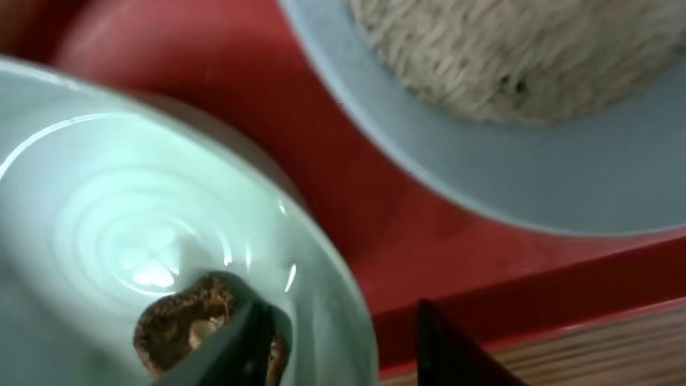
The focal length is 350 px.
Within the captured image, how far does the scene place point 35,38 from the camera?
7.9 cm

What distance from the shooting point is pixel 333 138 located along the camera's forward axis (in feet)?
0.318

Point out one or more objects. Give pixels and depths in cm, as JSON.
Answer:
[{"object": "mint green bowl", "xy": [108, 216], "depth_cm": 9.5}]

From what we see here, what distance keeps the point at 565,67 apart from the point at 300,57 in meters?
0.065

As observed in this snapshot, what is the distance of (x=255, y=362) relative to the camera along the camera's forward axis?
8.1cm

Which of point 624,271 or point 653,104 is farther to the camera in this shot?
point 624,271

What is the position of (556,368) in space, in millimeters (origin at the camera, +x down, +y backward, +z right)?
(77, -152, 94)

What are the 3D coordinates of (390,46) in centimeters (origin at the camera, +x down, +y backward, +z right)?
(-3.4, -8.0, 1.1)

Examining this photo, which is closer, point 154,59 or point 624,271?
point 154,59

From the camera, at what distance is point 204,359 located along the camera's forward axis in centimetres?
6.2

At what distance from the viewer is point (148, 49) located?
0.273 ft

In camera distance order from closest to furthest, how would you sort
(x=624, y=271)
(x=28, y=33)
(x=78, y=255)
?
(x=28, y=33) < (x=78, y=255) < (x=624, y=271)

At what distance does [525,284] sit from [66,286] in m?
0.149

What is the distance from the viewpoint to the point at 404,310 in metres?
0.125

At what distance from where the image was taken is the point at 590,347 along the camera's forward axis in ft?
0.486

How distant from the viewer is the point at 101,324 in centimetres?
10.7

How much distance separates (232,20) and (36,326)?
10.1 cm

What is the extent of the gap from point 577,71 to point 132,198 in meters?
0.118
